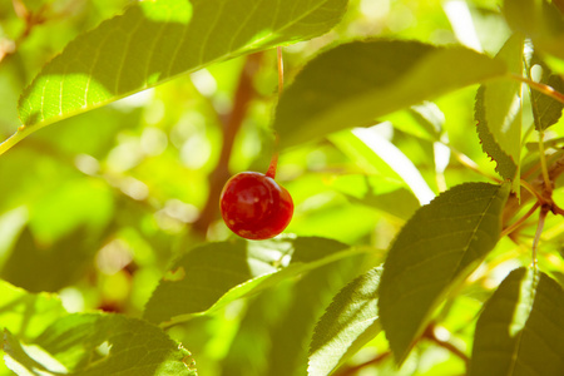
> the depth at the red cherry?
28.2 cm.
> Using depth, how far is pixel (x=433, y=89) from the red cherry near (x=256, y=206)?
10.0 cm.
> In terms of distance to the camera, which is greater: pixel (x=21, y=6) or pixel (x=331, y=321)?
Pixel (x=21, y=6).
